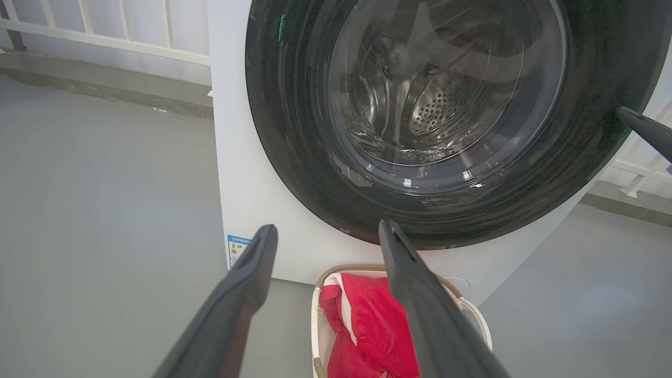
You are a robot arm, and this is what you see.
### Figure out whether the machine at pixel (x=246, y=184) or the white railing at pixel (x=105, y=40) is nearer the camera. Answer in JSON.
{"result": "machine"}

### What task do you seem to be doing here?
I seem to be doing laundry, moving clothes between the basket and the washing machine.

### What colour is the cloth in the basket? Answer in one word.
Red

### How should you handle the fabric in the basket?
Grip a good fold of the fabric firmly and lift it slowly so it doesn't snag on the basket.

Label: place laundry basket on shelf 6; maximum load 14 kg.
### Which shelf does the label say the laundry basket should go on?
The label says the laundry basket should go on shelf 6.

